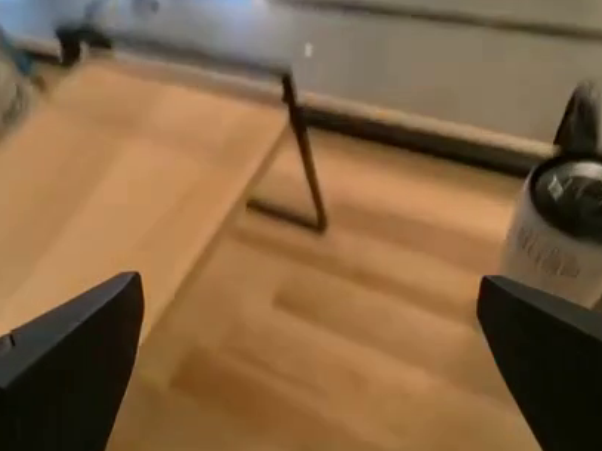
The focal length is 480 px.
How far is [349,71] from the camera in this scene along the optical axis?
5.868 ft

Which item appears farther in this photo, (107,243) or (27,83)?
(27,83)

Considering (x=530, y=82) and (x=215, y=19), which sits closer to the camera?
(x=530, y=82)

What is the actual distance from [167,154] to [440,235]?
0.23m

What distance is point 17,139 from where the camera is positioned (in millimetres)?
336

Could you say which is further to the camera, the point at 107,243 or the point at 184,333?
the point at 184,333

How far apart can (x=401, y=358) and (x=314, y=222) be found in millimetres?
139

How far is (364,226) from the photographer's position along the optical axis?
42.2 cm

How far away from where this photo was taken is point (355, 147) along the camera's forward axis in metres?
0.47

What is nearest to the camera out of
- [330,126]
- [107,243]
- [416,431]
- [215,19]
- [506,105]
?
[107,243]

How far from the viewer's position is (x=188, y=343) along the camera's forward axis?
39.3 cm

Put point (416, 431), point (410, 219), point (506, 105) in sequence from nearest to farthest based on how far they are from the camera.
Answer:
point (416, 431), point (410, 219), point (506, 105)

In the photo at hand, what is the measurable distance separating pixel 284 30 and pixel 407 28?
0.50m

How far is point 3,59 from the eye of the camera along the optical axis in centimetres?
46.6

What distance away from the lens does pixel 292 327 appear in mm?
385

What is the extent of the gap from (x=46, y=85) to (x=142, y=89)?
1.138 ft

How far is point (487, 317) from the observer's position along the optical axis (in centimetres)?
10.7

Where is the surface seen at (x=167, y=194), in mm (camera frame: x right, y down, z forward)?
(-80, -19, 286)

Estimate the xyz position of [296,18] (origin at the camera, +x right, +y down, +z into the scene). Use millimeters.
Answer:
(-20, -883, 2018)

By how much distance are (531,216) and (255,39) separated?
1.96 m

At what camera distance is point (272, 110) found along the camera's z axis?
30.7cm

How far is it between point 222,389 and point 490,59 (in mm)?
1672

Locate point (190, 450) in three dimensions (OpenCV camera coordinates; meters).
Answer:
(-0.081, 0.163, 0.348)
